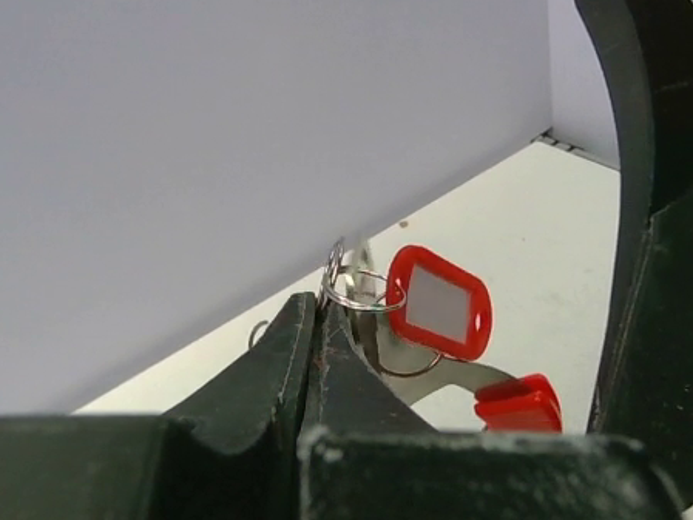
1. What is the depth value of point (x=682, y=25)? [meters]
0.103 meters
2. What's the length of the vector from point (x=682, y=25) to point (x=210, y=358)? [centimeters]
64.7 centimeters
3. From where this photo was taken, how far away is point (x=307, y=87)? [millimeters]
666 millimeters
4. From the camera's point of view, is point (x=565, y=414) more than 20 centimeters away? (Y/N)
Y
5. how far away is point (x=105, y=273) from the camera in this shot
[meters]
0.626 meters
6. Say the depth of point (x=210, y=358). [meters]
0.695 meters
